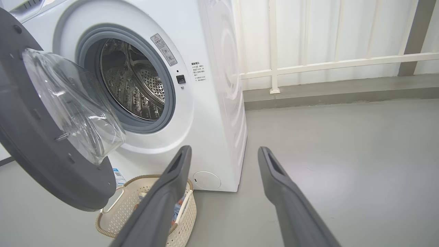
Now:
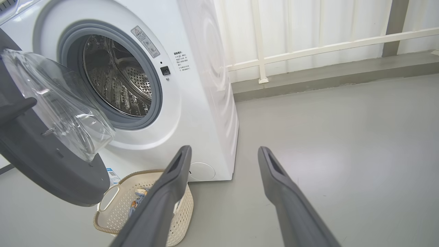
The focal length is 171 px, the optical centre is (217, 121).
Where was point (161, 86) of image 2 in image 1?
[174, 93]
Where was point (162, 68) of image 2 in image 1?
[177, 77]
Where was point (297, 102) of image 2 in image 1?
[308, 115]
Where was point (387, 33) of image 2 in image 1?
[405, 52]
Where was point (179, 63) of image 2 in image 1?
[195, 74]
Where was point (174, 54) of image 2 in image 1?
[191, 64]
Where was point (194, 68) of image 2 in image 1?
[210, 79]
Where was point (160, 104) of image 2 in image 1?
[172, 111]
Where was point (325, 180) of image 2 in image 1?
[334, 201]
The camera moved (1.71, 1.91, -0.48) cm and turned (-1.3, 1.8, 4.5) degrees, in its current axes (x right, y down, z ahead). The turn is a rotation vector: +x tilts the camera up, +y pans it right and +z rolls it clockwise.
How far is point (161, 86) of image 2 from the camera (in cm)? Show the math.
Same point in image 1: (174, 93)
Lens distortion: small
Corrected for the turn = (174, 93) rotated by (1.3, -1.8, -4.5) degrees = (166, 92)
Parallax in y = 92 - 86 = 6 px, too small to triangulate
Estimated depth ~ 46.3 cm
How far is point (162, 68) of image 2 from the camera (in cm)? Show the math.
Same point in image 1: (177, 77)
Lens distortion: small
Corrected for the turn = (177, 77) rotated by (1.3, -1.8, -4.5) degrees = (167, 76)
Parallax in y = 76 - 68 = 8 px, too small to triangulate
Estimated depth ~ 43.1 cm
